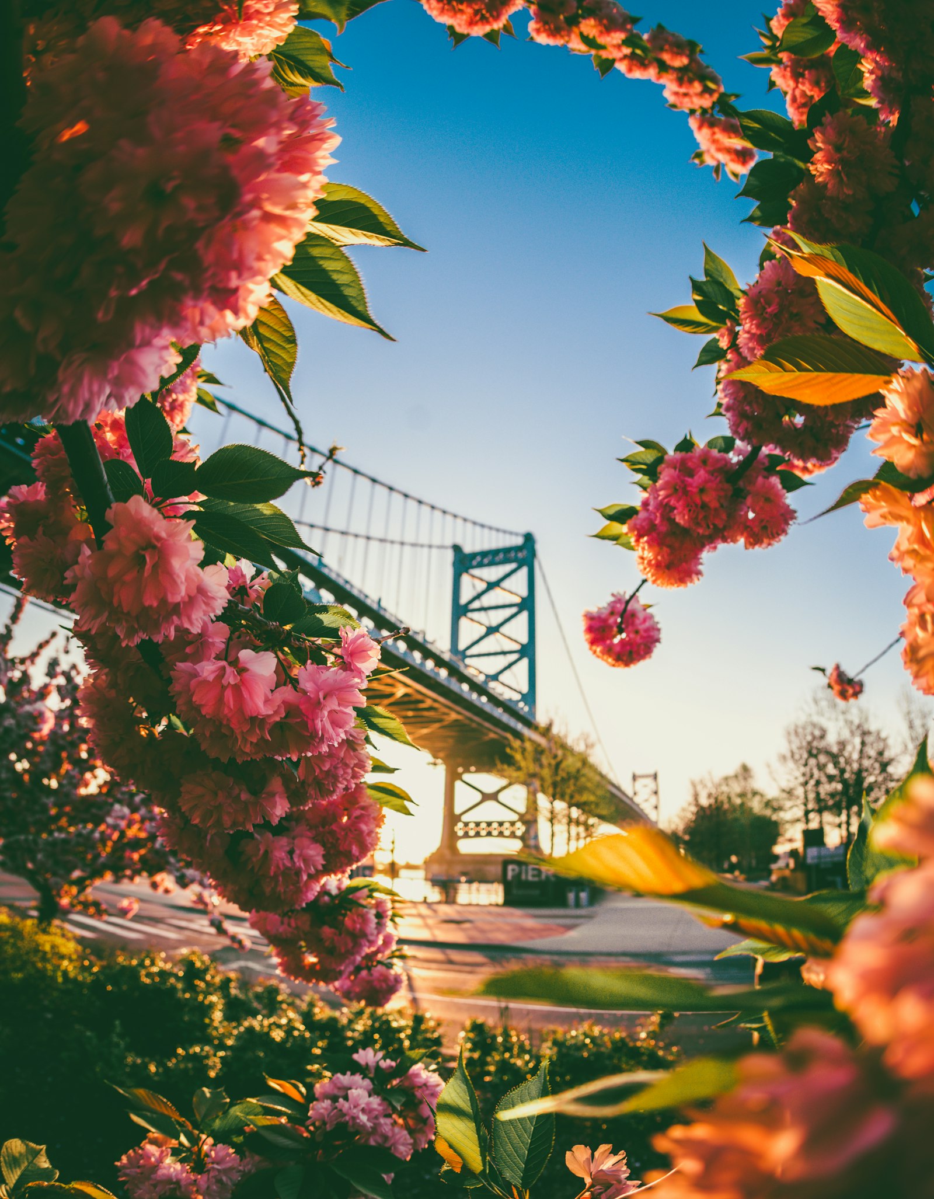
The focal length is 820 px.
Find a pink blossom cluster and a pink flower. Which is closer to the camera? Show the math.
Pink blossom cluster: at (773, 412), depth ≈ 47.9 cm
Pink flower: at (145, 577), depth ≈ 27.3 cm
Depths: 27.3 < 47.9
Answer: pink flower
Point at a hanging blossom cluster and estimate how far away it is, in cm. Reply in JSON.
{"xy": [705, 512], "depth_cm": 55.1}
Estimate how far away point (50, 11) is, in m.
0.226
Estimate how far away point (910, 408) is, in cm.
20.2
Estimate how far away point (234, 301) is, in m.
0.212
